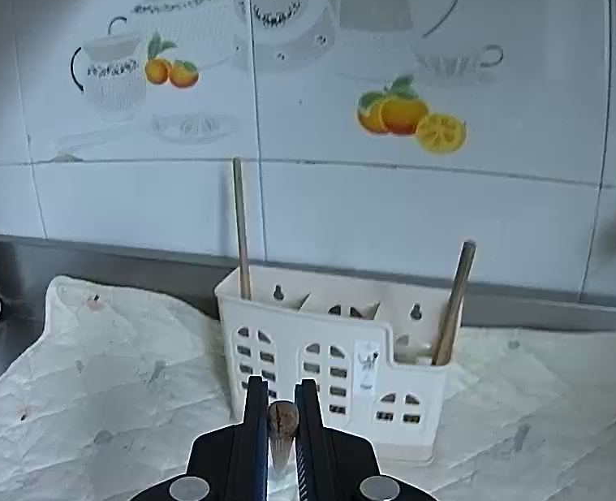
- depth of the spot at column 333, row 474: 9 cm
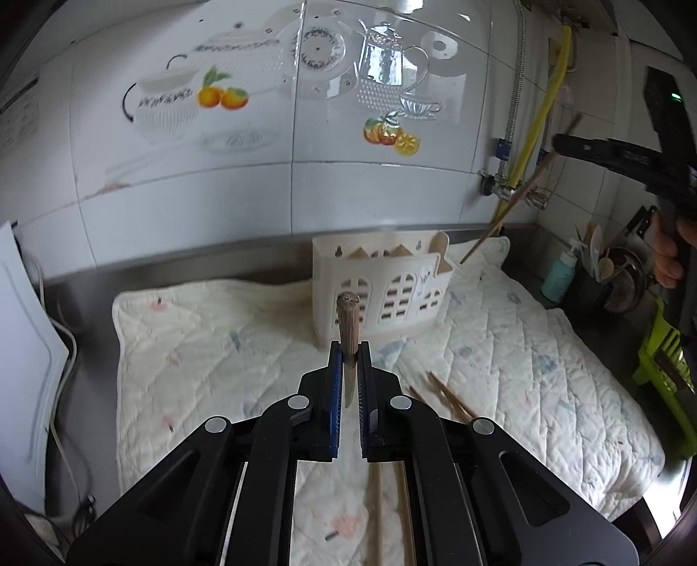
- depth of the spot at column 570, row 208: 50 cm
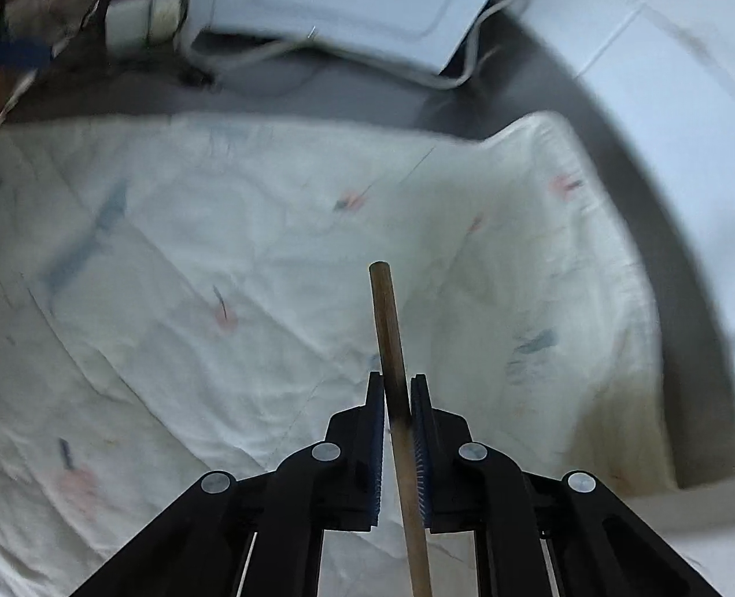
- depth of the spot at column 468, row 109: 37 cm
